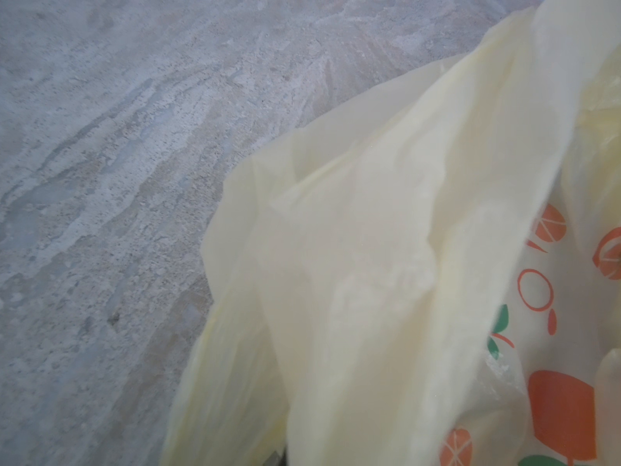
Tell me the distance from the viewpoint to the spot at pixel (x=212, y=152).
Depth: 0.187 m.

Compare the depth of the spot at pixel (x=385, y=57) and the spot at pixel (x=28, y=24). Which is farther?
The spot at pixel (x=385, y=57) is the farther one.

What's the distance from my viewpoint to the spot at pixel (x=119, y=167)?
Its depth is about 0.171 m.

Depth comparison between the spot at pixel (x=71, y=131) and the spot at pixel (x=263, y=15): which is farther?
The spot at pixel (x=263, y=15), by depth.

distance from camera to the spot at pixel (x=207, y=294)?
Around 0.149 m.

